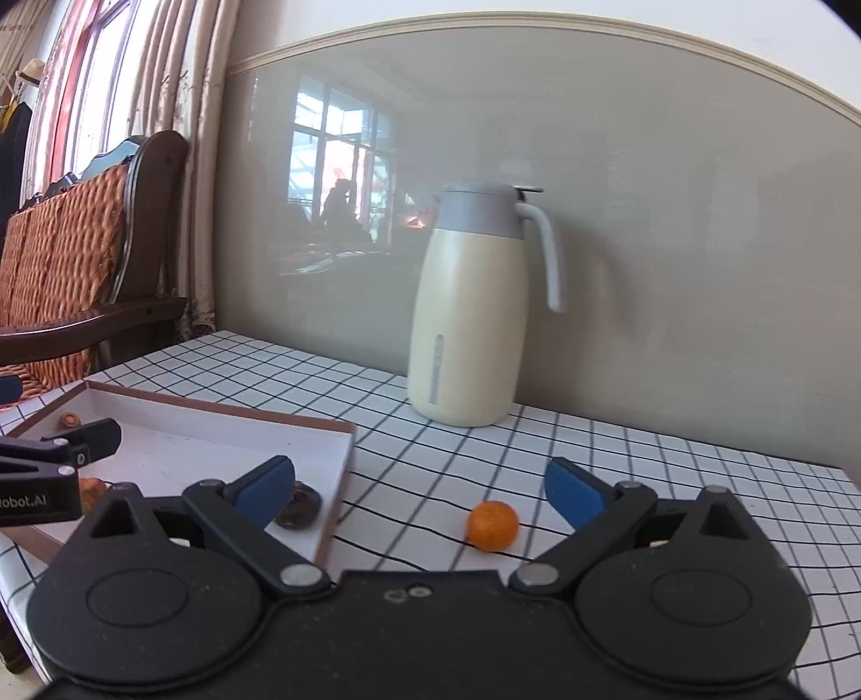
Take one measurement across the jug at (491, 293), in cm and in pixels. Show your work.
Physical size ≈ 27.0 cm
Edge pixels: (469, 426), (509, 185)
Size in the image = √((509 - 469)² + (426 - 185)²) = 244 px
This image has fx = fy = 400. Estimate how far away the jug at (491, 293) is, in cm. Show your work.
Depth = focal length × physical size / size in the image = 400 × 27.0 / 244 = 44.3 cm
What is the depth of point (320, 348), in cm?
68.0
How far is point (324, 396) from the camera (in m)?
0.501
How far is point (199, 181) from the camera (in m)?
0.635
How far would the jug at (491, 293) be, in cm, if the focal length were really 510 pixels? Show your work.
Depth = focal length × physical size / size in the image = 510 × 27.0 / 244 = 56.4 cm
